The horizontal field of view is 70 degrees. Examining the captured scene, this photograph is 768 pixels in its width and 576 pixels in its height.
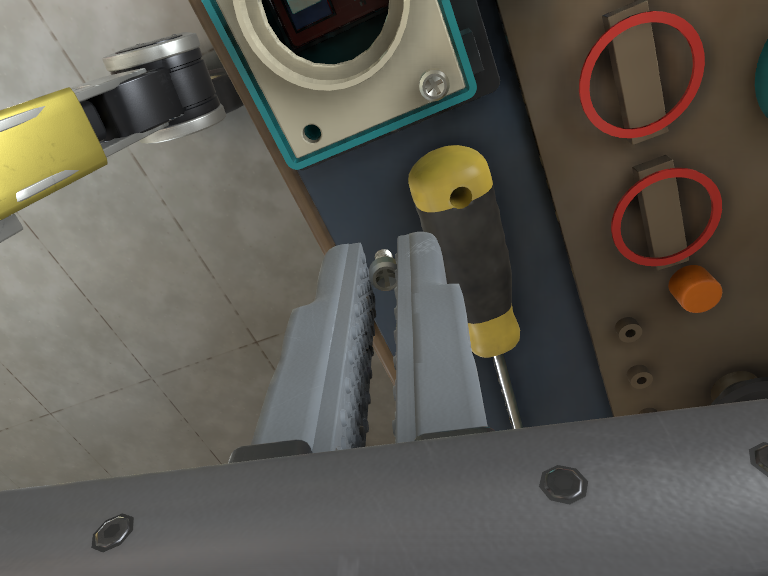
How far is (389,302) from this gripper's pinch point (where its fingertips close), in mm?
123

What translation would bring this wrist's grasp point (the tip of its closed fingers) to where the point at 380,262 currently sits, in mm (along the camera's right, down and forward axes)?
(-2, -2, -6)

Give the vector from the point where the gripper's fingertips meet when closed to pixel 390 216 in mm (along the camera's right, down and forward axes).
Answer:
(2, -28, 99)

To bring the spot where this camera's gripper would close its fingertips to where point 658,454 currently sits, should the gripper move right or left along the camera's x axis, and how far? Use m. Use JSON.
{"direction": "right", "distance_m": 0.028}

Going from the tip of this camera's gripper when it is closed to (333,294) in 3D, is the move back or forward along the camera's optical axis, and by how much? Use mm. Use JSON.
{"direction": "back", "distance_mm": 27}

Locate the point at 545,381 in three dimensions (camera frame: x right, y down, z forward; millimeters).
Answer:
(87, 51, 299)

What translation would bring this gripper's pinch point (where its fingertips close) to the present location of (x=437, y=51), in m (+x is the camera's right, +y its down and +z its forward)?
(0.015, -0.066, 0.013)

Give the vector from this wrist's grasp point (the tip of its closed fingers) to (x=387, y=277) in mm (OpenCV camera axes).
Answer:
(0, 2, -2)

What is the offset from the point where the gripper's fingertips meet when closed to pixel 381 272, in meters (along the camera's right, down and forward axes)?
(-0.001, 0.001, -0.004)

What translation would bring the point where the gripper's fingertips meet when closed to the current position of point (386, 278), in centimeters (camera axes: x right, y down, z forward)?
(0.0, 0.2, -0.1)

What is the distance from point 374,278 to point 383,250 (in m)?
0.013

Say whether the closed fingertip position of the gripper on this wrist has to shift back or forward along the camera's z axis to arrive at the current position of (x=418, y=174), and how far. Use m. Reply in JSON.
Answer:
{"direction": "forward", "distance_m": 0.064}

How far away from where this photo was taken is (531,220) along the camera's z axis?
0.823ft

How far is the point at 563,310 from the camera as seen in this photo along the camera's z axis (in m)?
0.275

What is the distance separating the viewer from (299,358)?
0.107 m

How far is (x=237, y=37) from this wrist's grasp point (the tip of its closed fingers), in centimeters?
8.3

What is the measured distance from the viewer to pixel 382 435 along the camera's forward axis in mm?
1515

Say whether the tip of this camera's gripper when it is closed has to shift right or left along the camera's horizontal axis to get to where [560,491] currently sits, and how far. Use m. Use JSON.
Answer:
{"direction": "right", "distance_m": 0.017}
